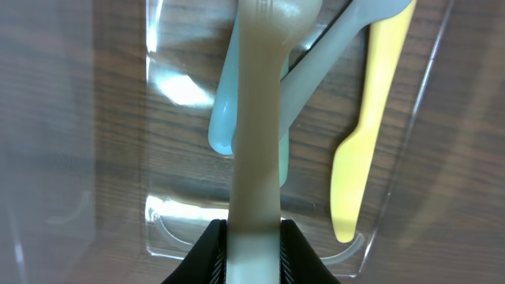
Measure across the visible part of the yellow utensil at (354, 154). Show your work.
True size ≈ 13.2 cm
Edge pixels: (334, 232), (391, 17)
Apparent size = √((391 - 334)² + (232 - 17)²) = 222 px
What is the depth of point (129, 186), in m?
0.173
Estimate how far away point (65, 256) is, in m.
0.190
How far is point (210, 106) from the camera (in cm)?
15.7
